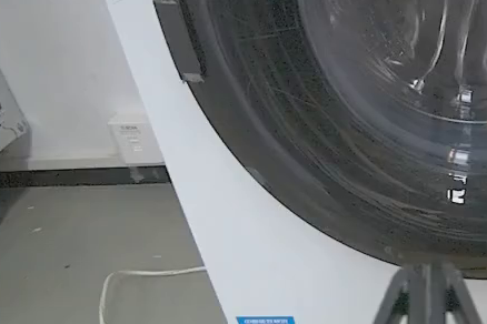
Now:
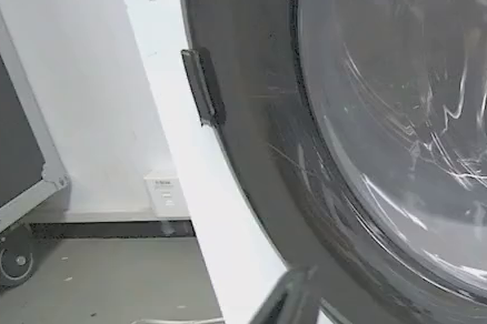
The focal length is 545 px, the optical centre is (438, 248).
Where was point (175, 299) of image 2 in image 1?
[151, 248]
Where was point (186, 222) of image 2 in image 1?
[157, 168]
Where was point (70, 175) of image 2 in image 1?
[29, 121]
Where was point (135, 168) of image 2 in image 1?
[98, 112]
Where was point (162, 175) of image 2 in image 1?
[129, 120]
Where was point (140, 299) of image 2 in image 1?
[115, 249]
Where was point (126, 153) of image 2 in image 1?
[87, 97]
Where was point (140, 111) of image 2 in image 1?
[100, 52]
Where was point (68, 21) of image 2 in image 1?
out of view
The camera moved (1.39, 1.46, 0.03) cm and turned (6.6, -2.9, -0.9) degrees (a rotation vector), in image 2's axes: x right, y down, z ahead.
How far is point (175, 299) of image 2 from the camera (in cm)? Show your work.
Same point in image 1: (151, 248)
Lens distortion: small
With the camera's turn undone = (151, 248) rotated by (-6.6, 2.9, 0.9) degrees = (183, 306)
Parallax in x = 183 − 175 = 8 px, too small to triangulate
Depth ≈ 100.6 cm
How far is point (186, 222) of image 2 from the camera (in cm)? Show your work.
Same point in image 1: (157, 168)
Lens distortion: small
With the camera's turn undone = (157, 168) rotated by (-6.6, 2.9, 0.9) degrees = (195, 228)
Parallax in x = 195 − 186 = 9 px, too small to triangulate
Depth ≈ 117.2 cm
